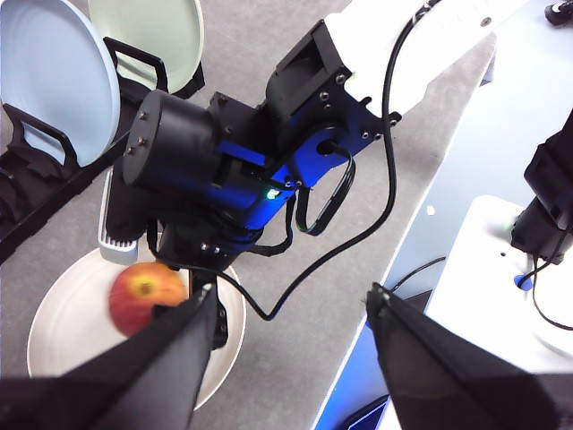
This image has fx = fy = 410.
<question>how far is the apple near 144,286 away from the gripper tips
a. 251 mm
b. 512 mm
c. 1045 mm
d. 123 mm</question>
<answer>a</answer>
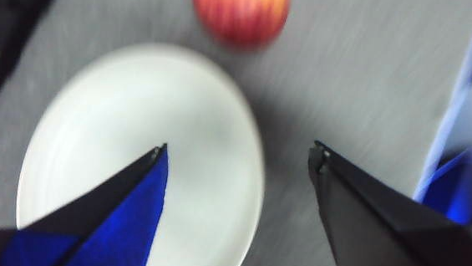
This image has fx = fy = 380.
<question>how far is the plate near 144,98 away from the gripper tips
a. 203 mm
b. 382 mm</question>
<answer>a</answer>
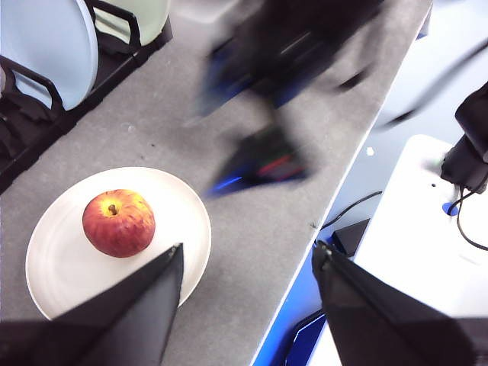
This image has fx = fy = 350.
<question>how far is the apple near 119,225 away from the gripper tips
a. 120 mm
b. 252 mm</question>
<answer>b</answer>
